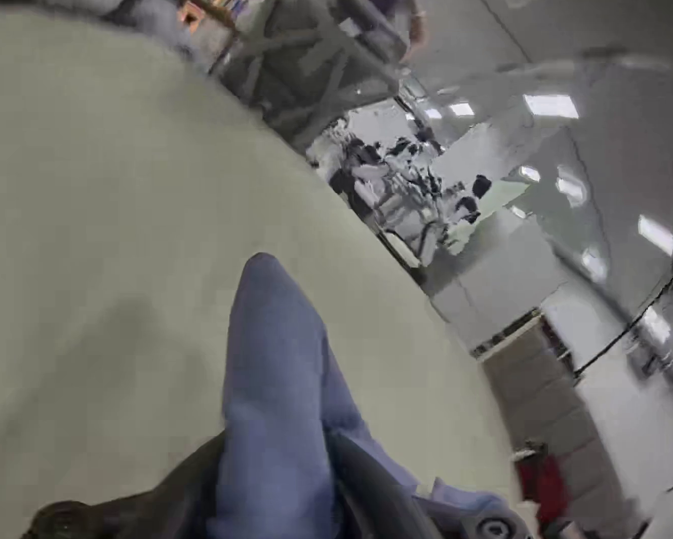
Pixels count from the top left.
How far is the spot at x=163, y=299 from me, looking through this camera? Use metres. Roughly 0.173 m from the viewpoint.
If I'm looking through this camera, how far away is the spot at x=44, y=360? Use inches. That's 3.3 in.
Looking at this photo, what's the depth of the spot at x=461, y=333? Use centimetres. 335.3 cm or so.
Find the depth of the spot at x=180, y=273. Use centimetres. The spot at x=180, y=273 sits about 20.1 cm away.
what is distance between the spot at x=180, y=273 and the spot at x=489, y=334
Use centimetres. Best guess: 381.1 cm.
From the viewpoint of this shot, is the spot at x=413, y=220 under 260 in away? Yep.
